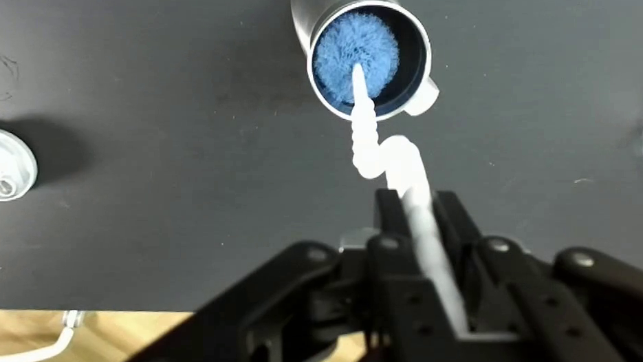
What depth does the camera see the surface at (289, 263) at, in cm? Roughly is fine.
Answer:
12 centimetres.
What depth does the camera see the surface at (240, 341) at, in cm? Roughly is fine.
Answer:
9 centimetres.
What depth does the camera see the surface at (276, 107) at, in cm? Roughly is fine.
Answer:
60 centimetres.
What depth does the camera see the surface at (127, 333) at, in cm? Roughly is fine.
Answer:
173 centimetres.
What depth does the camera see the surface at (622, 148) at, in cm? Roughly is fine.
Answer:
67 centimetres.
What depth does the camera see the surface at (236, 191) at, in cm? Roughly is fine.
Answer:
66 centimetres.
